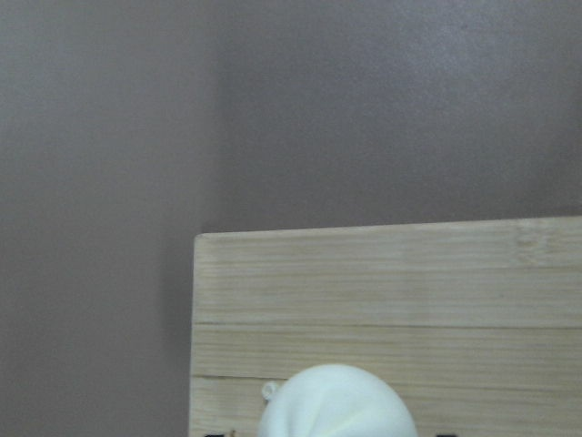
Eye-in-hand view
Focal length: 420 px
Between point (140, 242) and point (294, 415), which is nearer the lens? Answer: Point (294, 415)
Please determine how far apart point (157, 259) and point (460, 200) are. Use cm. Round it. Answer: Around 15 centimetres
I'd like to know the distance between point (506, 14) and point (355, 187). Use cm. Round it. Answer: Around 11 centimetres
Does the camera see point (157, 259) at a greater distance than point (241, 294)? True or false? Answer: True
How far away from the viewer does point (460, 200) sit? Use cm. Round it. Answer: Around 19 centimetres
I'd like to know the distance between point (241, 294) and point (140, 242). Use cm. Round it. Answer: Around 7 centimetres
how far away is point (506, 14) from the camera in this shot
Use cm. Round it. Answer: Around 20 centimetres
